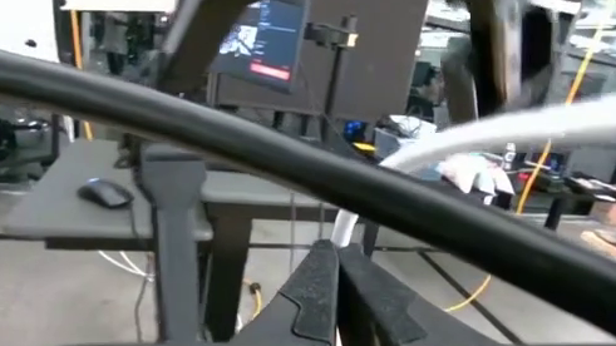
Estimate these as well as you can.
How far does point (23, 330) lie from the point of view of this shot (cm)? 159.0 centimetres.
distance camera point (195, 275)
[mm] 437 millimetres.
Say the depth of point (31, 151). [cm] 289.1 centimetres.
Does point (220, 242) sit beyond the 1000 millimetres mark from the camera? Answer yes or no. No.
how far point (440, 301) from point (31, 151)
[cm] 300.6 centimetres.
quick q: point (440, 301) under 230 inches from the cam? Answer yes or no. Yes.
